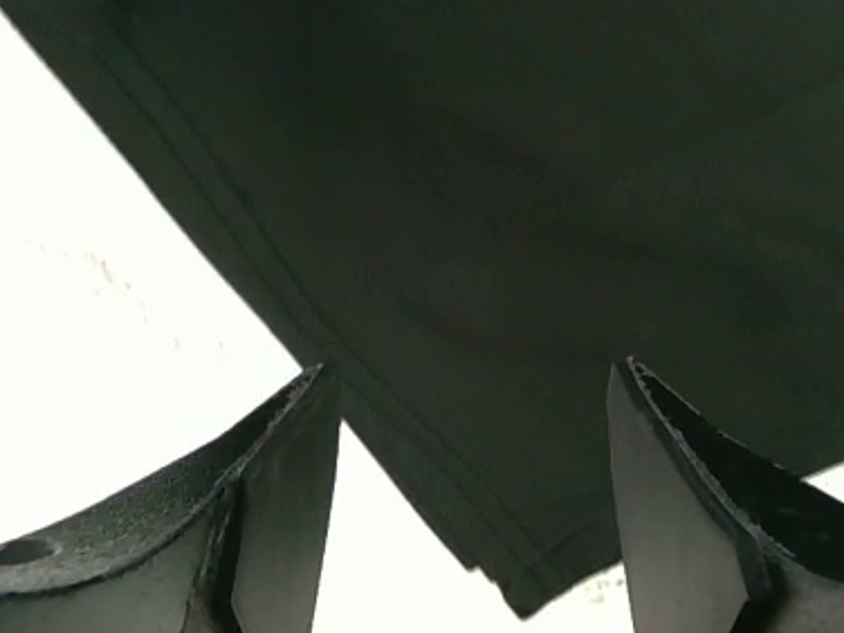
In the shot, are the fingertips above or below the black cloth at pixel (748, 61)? Below
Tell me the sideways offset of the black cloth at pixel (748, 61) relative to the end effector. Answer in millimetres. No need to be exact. Right by 59 millimeters
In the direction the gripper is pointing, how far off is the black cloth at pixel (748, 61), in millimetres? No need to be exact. 72 millimeters
